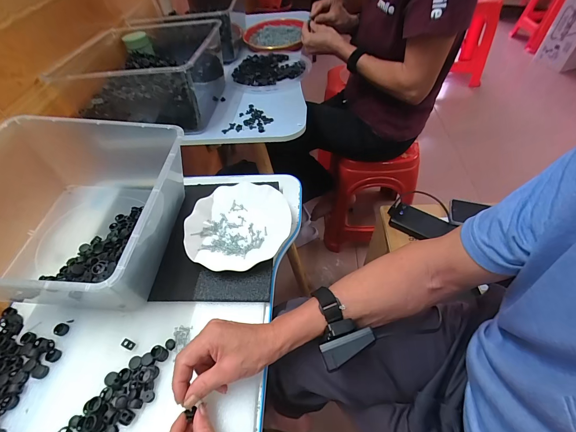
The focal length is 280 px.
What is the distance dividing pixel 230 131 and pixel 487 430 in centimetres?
61.8

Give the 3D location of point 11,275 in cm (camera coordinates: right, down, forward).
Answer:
(-45.7, 9.9, 46.8)

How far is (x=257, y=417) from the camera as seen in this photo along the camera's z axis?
353 mm

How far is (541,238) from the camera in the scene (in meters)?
0.256

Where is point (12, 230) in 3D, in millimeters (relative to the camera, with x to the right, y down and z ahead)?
(-491, 26, 505)

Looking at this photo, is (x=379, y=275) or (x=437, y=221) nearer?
(x=379, y=275)

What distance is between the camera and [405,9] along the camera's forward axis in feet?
1.780

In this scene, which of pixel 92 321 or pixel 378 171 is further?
pixel 378 171

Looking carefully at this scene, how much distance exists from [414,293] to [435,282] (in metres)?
0.030

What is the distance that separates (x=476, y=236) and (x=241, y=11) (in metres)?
1.184

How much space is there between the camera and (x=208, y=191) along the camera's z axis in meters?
0.586

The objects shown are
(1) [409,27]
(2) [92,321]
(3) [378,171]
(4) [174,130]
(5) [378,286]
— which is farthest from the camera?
(3) [378,171]

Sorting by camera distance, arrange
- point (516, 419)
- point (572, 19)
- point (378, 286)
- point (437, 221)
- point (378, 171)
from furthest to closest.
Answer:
1. point (572, 19)
2. point (378, 171)
3. point (437, 221)
4. point (378, 286)
5. point (516, 419)

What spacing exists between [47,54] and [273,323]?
36.38 inches

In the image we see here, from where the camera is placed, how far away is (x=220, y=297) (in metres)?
0.437

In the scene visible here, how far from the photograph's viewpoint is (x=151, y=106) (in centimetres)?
58.0

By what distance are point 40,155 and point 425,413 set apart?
76.4 centimetres

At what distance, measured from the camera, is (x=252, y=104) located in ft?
2.254

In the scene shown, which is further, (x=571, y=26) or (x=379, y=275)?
(x=571, y=26)

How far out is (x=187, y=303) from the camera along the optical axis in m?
0.442

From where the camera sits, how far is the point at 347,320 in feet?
1.167

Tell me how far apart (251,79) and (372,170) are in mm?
453

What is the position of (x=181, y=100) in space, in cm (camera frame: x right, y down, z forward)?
(-21.2, -22.9, 56.4)
